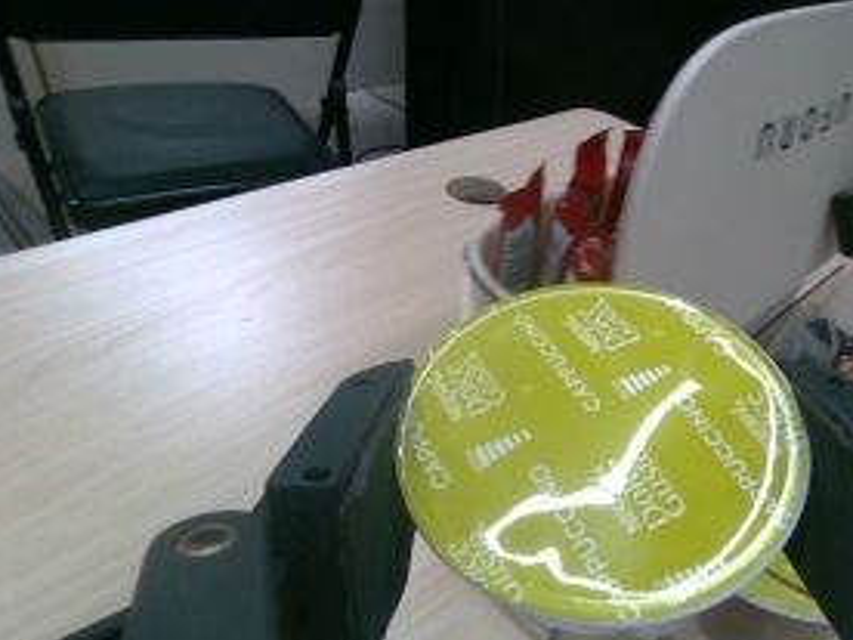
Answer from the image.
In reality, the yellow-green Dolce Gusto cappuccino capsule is 4.8 cm wide.
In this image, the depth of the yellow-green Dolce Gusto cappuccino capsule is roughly 8.0 cm.
